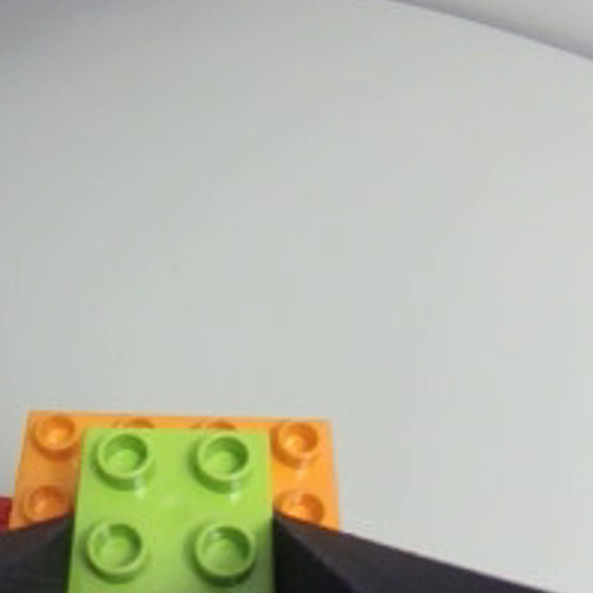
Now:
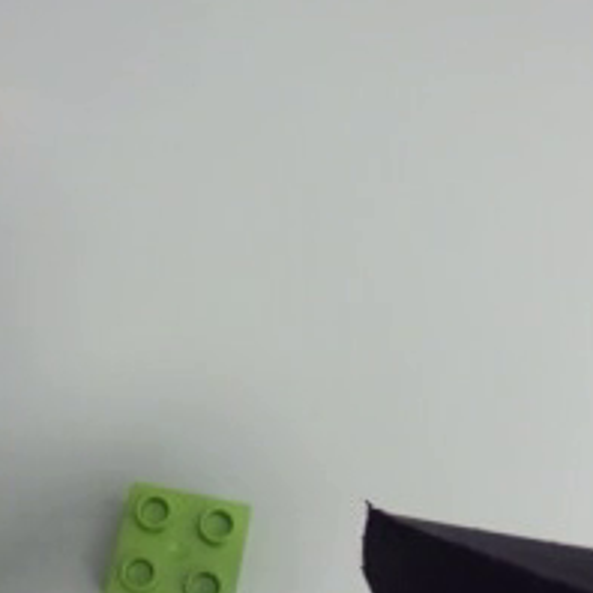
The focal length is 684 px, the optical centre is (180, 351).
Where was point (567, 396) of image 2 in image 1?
[455, 351]
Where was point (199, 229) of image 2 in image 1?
[195, 310]
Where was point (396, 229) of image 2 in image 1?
[320, 280]
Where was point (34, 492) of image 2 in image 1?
hidden
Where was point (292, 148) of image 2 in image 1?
[242, 246]
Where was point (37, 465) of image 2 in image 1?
hidden
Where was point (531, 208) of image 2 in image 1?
[411, 242]
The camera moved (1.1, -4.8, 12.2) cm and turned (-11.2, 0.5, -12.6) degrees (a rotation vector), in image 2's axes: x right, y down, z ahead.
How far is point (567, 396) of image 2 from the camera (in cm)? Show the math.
In image 1: (455, 351)
Lens distortion: too large to triangulate
Estimated depth ~ 20.1 cm
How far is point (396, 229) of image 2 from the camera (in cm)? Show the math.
In image 1: (320, 280)
Lens distortion: too large to triangulate
Estimated depth ~ 23.4 cm
